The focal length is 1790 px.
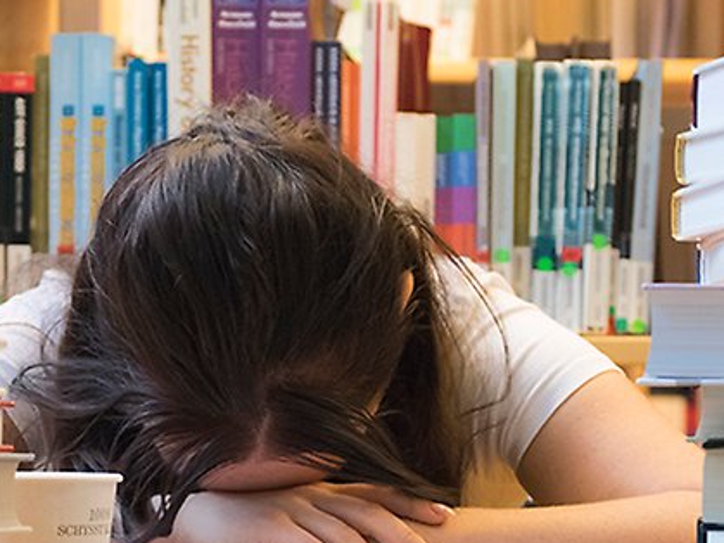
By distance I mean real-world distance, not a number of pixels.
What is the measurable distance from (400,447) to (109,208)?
34 cm

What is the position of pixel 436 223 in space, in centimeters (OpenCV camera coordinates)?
(9, -6, 217)

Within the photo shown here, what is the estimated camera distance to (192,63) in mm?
2158

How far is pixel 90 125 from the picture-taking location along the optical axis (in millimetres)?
2162

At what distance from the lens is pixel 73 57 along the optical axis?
2158 mm

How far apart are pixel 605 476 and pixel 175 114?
2.72 feet

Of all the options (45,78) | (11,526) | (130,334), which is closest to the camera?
(11,526)

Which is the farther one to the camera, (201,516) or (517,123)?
(517,123)

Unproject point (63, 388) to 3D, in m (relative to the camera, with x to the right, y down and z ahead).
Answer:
(-0.23, 0.09, 1.36)

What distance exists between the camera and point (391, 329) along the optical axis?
1.27 m

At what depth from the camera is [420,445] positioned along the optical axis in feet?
4.89

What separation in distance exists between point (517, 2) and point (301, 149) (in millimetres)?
2176

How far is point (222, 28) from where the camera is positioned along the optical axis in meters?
2.16

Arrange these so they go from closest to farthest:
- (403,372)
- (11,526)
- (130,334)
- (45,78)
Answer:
(11,526), (130,334), (403,372), (45,78)

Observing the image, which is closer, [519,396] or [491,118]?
[519,396]

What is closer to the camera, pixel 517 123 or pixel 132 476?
pixel 132 476

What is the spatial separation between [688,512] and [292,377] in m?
0.33

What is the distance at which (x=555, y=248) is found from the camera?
216cm

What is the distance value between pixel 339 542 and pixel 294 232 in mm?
206

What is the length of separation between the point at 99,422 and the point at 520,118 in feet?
3.22

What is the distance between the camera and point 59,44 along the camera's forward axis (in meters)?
2.16

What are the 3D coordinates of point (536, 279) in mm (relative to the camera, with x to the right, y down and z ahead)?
(210, 10, 2162)

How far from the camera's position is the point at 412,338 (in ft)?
4.87
